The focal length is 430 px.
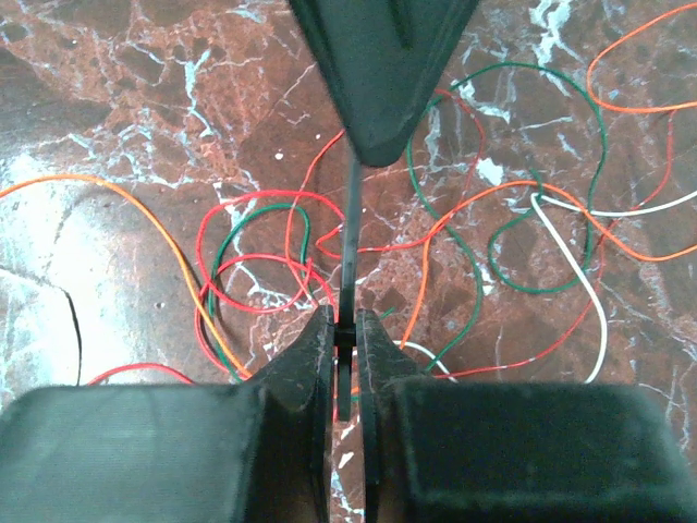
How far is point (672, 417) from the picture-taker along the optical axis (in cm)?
24.7

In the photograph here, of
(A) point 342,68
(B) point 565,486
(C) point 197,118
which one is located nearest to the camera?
(B) point 565,486

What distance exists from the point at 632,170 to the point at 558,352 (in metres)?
0.128

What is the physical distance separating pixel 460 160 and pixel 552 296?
0.096 meters

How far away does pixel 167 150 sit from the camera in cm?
22.4

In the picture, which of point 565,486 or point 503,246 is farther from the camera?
point 503,246

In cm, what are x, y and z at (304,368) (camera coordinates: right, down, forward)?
(-1.0, 2.2, 8.8)

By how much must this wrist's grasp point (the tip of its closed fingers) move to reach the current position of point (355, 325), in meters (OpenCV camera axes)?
(0.007, -0.001, -0.026)

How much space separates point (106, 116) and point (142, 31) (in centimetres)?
5.3

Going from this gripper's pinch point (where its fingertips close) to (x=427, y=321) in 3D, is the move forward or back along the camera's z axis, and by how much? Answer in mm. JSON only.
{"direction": "forward", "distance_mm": 83}

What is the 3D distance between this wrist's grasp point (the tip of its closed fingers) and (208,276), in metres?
0.097

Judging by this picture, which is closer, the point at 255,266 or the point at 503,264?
the point at 255,266

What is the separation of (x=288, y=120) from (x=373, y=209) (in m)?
0.069

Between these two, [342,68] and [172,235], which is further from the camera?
[172,235]

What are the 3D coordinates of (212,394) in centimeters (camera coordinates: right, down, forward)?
(-1.1, 1.0, 3.3)

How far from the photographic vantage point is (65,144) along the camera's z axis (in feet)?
0.710

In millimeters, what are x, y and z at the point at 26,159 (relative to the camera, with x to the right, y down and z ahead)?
(-163, -53, 212)

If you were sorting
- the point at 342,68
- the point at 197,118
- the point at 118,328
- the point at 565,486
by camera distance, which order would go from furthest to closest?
1. the point at 197,118
2. the point at 118,328
3. the point at 342,68
4. the point at 565,486

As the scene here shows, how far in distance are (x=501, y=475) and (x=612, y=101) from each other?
1.036ft

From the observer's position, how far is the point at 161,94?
22.8cm

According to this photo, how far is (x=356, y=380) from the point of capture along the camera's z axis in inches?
3.24

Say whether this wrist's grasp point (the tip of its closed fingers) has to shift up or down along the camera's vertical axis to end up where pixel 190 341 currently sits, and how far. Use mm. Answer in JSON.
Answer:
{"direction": "down", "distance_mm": 20}

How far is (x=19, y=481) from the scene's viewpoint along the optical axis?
0.029m

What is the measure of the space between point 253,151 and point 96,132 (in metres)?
0.080

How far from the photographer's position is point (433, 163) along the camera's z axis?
0.811 ft

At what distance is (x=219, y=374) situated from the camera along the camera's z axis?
0.693 ft

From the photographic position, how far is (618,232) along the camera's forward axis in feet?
0.853
